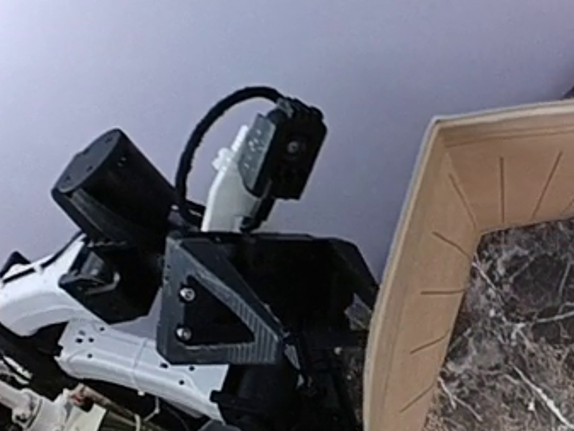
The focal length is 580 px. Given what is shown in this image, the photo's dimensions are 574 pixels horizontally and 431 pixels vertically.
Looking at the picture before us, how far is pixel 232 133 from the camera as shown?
0.686 meters

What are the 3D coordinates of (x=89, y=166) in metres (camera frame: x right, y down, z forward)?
(-0.124, -0.029, 0.352)

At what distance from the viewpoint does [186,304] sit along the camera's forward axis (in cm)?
28.7

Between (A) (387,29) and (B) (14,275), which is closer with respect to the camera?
(B) (14,275)

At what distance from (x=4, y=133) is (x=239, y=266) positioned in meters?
0.476

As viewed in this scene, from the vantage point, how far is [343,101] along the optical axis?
0.694m

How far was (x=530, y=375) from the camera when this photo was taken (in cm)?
47.6

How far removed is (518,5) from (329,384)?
0.526 meters

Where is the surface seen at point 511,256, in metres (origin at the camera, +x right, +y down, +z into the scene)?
(0.237, 0.045, 0.586)

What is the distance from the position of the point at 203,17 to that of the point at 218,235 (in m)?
0.380

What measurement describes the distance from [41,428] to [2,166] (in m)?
0.839

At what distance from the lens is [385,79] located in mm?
686

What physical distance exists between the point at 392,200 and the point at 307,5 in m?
0.277

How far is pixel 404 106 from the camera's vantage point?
70.3cm

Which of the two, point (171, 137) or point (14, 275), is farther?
point (171, 137)

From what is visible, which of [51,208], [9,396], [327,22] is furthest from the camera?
[9,396]

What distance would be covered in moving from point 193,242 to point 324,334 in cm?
9.9

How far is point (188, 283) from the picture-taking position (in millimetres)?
285

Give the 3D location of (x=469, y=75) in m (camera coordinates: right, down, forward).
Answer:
(0.228, -0.176, 0.696)

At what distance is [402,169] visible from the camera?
29.15 inches

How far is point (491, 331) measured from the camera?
54.8 cm

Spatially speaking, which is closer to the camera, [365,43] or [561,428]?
[561,428]

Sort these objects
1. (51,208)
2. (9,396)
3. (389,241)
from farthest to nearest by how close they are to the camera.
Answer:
1. (9,396)
2. (389,241)
3. (51,208)
